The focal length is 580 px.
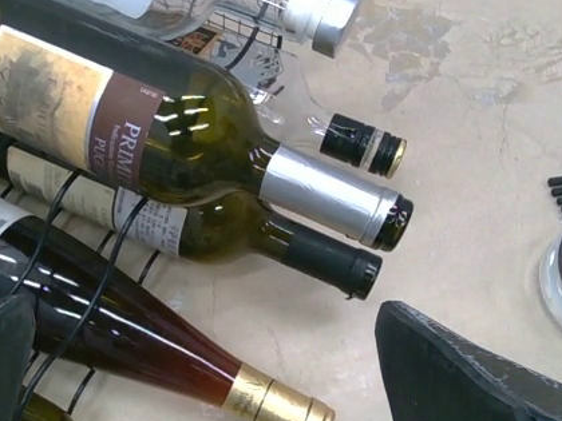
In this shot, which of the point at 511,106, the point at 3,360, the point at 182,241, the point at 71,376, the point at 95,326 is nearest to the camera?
the point at 3,360

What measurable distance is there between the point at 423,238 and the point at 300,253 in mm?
125

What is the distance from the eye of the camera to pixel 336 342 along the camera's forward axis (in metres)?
0.399

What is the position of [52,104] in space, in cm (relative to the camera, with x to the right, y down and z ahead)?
(-10.4, -4.8, 25.4)

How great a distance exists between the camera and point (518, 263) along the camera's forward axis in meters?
0.438

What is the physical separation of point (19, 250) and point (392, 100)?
31.1 centimetres

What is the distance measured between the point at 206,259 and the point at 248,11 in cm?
14.9

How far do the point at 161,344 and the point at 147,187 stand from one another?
10.8 cm

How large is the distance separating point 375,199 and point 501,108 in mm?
274

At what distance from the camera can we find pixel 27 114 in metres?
0.260

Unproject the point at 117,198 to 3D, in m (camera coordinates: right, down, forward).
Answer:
(-0.100, -0.007, 0.342)

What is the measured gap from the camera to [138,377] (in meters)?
0.328

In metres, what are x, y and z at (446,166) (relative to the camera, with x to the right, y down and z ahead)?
(0.128, -0.034, 0.463)

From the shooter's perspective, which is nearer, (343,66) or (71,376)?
(71,376)

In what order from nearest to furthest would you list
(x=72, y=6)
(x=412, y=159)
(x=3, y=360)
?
(x=3, y=360), (x=72, y=6), (x=412, y=159)

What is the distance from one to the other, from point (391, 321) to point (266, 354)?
26.7cm

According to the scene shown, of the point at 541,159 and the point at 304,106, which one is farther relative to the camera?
the point at 541,159

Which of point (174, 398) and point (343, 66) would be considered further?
point (343, 66)

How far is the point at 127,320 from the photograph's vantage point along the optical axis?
1.077 feet

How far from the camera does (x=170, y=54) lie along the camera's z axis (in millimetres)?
265

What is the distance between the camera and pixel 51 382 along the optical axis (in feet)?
1.194

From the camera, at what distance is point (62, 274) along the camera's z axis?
328 millimetres

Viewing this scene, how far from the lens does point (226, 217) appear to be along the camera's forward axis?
1.137 ft
